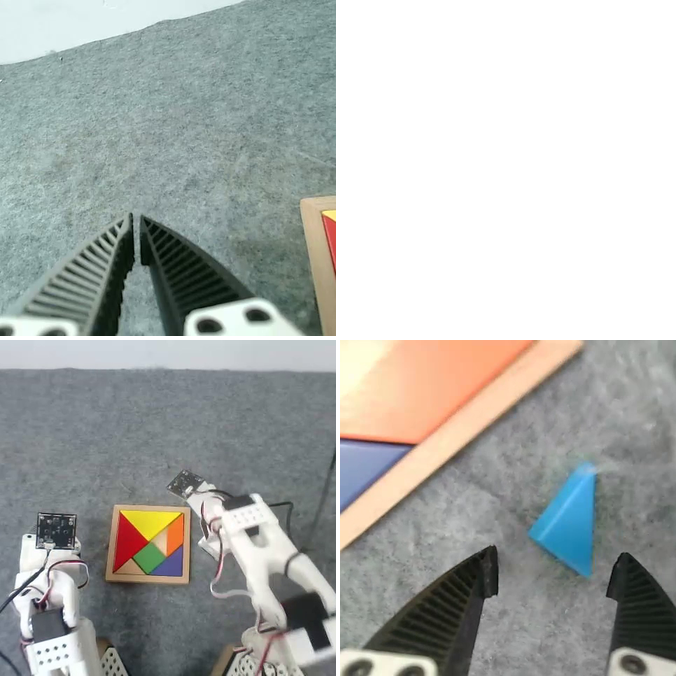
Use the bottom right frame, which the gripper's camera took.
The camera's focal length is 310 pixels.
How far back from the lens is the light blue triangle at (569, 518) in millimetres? about 115 mm
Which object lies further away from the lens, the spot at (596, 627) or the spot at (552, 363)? the spot at (596, 627)
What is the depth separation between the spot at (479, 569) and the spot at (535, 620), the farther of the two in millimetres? about 33 mm
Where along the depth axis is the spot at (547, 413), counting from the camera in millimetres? about 112 mm
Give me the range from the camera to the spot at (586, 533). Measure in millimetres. about 120 mm
